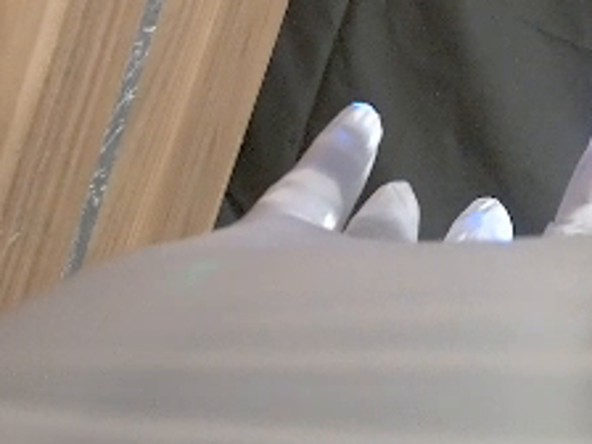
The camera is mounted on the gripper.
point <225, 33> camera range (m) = 0.463
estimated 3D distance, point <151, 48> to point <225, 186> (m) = 0.266
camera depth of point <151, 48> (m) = 0.364
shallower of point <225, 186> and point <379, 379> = point <379, 379>
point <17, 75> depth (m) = 0.270
